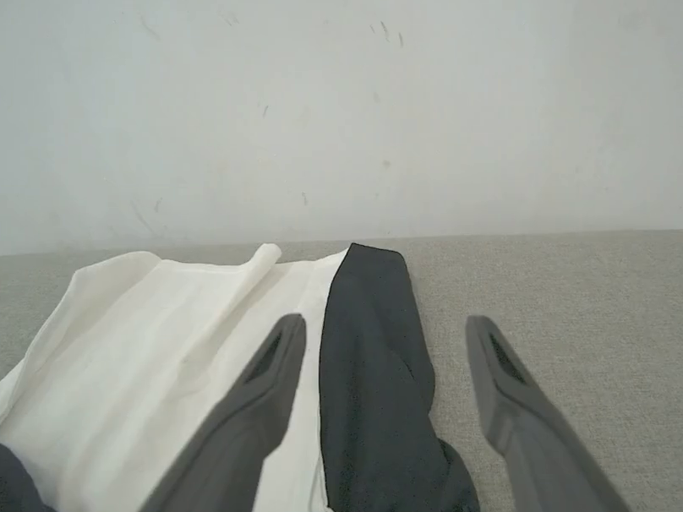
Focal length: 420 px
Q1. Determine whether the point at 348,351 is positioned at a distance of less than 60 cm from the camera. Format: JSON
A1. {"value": true}

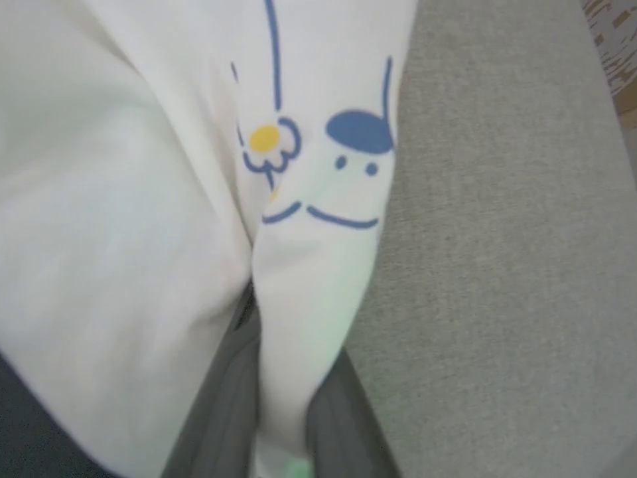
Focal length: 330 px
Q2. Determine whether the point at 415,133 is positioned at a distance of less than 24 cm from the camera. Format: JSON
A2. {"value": true}

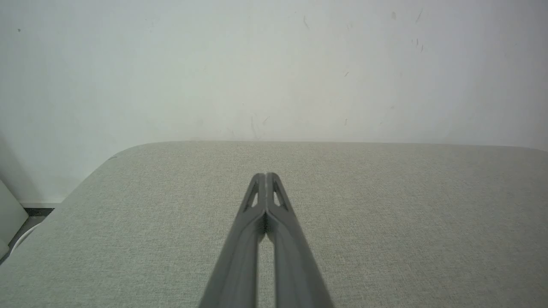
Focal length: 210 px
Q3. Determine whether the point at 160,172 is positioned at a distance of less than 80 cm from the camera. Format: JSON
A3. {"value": true}

